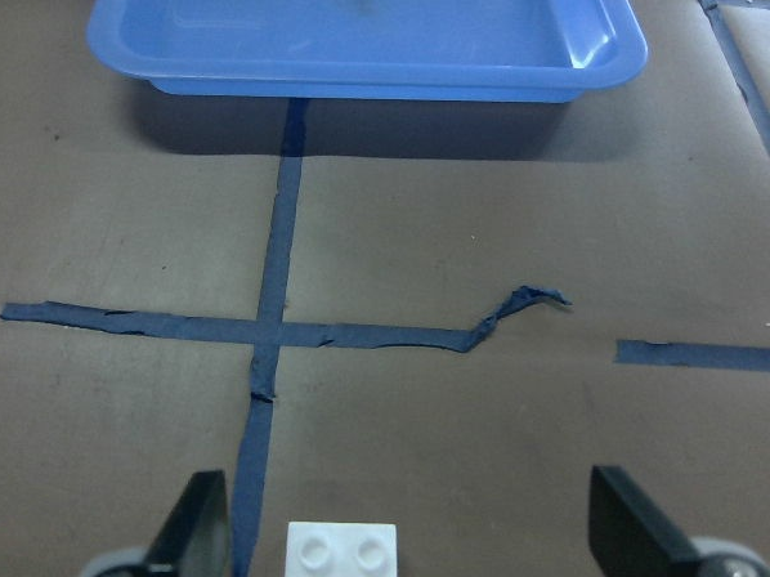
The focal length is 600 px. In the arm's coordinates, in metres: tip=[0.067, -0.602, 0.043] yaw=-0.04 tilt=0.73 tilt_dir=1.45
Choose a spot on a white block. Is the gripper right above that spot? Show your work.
White block: at (322, 550)
Where the gripper would land: (389, 521)
Gap right in the picture ≈ -0.022 m
Gap up in the picture ≈ -0.012 m
Picture right, in the arm's axes = (cos(yaw), sin(yaw)) = (cos(-0.04), sin(-0.04)) = (0.999, -0.040)
Picture up, in the arm's axes = (-sin(yaw), cos(yaw)) = (0.040, 0.999)
Move = gap right · picture right + gap up · picture up = -0.022 · (0.999, -0.040) + (-0.012) · (0.040, 0.999) = (-0.022, -0.011) m
Target = tip + move = (0.067, -0.602) + (-0.022, -0.011) = (0.045, -0.613) m
Distance to move = √((-0.022)² + (-0.011)²) = 0.025 m
Lined up (within 0.02 m)? 0.025 ≥ 0.02, so no
